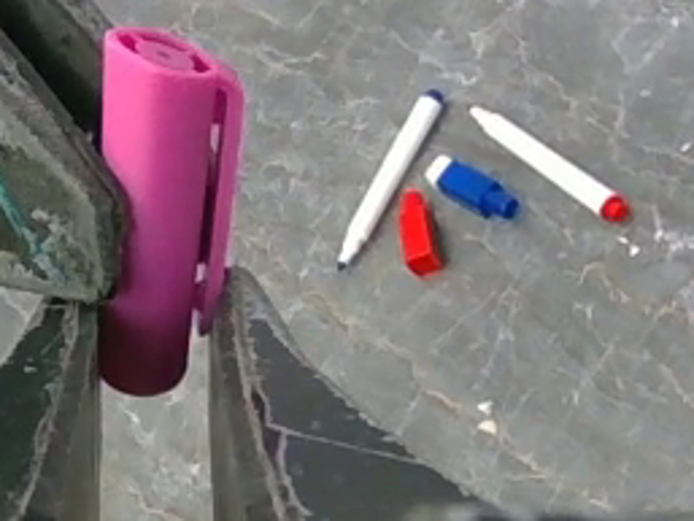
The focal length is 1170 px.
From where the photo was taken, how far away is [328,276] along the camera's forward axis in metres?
0.481

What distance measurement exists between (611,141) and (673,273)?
0.202ft

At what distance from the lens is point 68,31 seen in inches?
5.28

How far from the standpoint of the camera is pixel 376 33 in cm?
53.6

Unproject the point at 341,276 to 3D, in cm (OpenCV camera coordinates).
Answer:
(-0.4, 0.6, 47.8)

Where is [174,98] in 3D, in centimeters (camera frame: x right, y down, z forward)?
(-1.8, -1.7, 11.8)

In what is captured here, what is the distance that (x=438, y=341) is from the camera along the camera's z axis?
0.442m

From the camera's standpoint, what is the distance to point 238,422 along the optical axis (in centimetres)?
9.8

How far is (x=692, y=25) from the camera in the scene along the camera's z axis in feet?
1.492

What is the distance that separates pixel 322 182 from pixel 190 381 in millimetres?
102

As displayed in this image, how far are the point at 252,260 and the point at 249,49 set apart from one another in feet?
0.415

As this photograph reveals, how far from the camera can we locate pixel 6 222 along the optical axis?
12.9cm

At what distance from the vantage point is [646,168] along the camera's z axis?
0.434 meters

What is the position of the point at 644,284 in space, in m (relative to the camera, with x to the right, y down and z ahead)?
(0.098, 0.007, 0.413)

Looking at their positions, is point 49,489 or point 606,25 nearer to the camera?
point 49,489

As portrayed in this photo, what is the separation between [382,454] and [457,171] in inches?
14.68

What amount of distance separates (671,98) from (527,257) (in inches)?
3.09

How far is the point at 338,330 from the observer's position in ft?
1.525
